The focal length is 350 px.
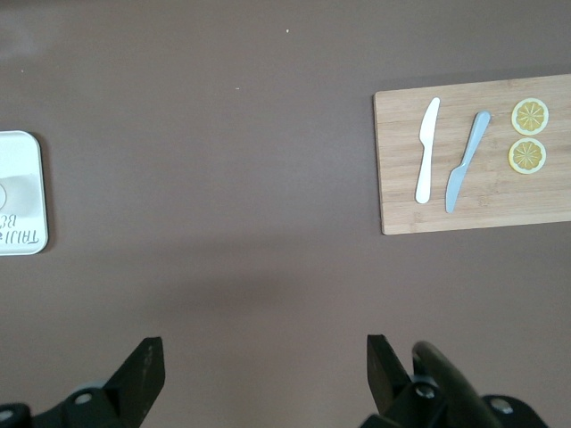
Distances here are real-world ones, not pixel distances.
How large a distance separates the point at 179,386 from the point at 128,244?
0.276 meters

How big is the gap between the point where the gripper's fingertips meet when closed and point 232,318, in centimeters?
47.7

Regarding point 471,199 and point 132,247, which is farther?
point 132,247

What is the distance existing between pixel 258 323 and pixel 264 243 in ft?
0.470

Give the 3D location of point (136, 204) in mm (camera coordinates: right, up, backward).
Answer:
(-267, 19, -610)

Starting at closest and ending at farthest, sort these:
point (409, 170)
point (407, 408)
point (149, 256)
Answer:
point (407, 408) < point (409, 170) < point (149, 256)

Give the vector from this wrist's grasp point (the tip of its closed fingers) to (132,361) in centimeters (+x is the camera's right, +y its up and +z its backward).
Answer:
(-4.6, 0.6, 3.8)

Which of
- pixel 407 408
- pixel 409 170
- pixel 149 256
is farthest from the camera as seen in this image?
pixel 149 256

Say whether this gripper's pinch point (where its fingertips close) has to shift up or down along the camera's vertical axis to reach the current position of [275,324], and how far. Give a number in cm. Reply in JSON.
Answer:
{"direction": "down", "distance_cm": 13.4}

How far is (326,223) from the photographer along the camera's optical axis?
59.8 cm

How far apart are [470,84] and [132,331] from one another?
0.727 metres

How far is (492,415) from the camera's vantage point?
0.297ft

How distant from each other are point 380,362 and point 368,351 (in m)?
0.021

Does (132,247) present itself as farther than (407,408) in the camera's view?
Yes

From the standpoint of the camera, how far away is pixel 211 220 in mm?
606

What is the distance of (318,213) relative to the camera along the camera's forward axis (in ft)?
1.960

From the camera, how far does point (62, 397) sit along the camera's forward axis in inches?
25.19

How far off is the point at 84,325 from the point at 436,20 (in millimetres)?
816

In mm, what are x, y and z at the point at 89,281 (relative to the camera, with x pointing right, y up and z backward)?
(-360, -120, -623)

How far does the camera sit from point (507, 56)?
0.567 meters

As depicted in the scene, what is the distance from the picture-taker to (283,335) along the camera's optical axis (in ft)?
2.015

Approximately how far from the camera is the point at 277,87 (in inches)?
23.08

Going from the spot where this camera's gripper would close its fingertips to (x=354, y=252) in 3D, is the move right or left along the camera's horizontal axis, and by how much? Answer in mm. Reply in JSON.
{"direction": "right", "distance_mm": 127}

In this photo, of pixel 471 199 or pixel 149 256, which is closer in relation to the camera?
pixel 471 199

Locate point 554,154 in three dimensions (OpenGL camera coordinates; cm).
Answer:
(44.3, 10.1, -56.8)

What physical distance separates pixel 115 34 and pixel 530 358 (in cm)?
91.6

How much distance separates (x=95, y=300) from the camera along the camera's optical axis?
62.5cm
